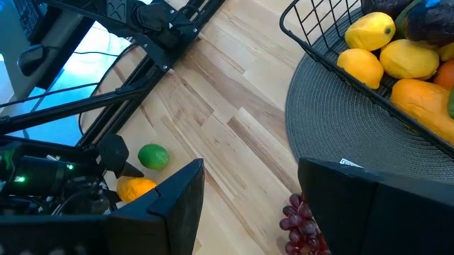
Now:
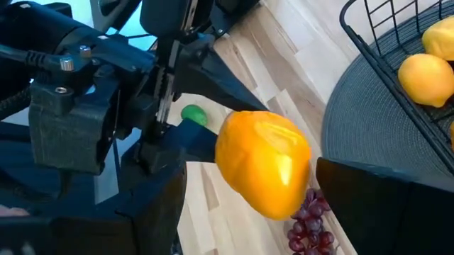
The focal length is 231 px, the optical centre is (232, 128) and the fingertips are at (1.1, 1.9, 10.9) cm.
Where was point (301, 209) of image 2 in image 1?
[291, 216]
